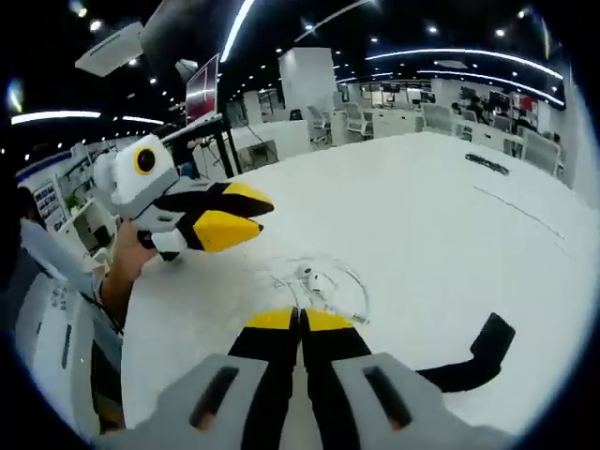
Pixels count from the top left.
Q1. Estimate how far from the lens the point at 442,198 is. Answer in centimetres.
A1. 27.6 cm.

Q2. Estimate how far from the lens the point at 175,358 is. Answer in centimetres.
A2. 11.7 cm.

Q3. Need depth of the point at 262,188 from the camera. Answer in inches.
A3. 16.0 in.

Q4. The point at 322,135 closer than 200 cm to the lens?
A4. Nope.

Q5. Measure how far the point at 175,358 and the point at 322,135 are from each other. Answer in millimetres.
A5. 4649 mm.

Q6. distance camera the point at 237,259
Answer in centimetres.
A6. 22.4 cm.

